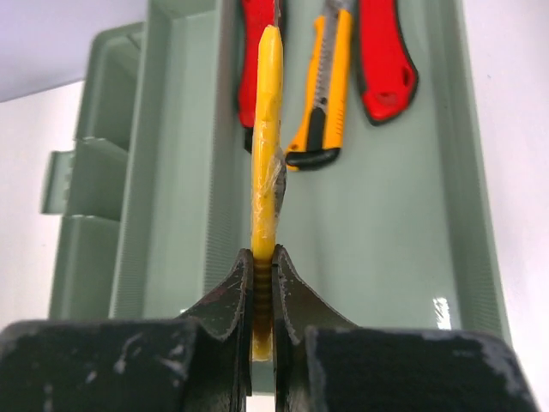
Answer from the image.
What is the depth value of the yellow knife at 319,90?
0.242m.

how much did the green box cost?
can't tell from the photo

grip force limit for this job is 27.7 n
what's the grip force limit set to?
the grip force limit is 27.7 n.

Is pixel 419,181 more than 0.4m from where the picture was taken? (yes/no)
No.

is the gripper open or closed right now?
it's closed around a long yellow object.

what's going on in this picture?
a dark gripper holds a long yellow object above a grey-green box with compartments, which has a yellow cutter and red tools inside.

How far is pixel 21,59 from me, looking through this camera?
0.575m.

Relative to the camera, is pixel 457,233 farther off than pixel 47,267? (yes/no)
No.

